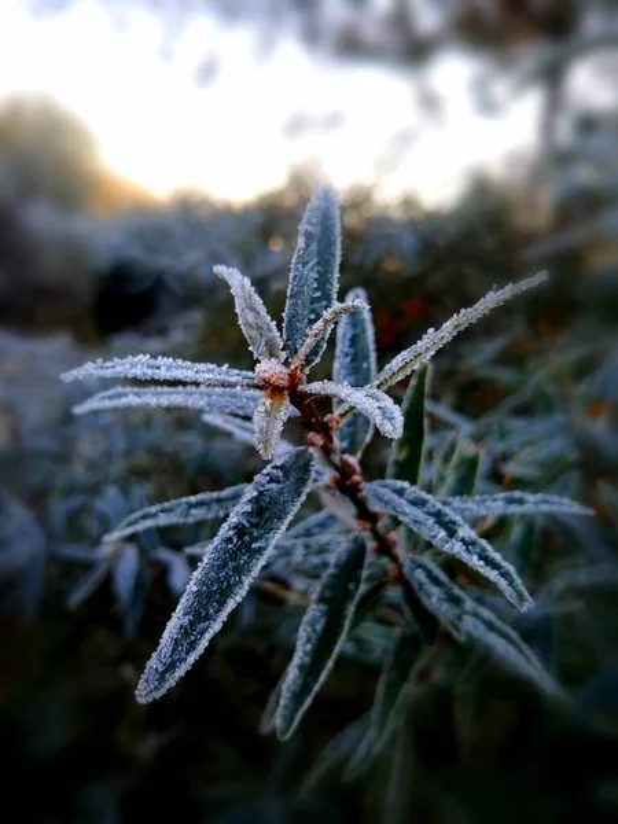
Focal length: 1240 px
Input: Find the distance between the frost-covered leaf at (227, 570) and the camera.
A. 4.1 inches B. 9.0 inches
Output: B
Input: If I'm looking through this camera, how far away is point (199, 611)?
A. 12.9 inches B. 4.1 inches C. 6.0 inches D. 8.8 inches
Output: D
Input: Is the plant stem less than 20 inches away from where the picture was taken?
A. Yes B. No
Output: A
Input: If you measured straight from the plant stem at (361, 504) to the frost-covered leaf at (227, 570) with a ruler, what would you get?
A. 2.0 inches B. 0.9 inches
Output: A
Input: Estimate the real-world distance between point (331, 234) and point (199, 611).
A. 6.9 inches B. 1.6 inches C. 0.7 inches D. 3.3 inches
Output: D
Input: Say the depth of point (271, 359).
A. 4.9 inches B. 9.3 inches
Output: B
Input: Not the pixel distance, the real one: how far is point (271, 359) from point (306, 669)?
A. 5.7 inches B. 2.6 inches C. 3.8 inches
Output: B
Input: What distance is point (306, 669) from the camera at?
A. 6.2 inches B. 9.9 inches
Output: B
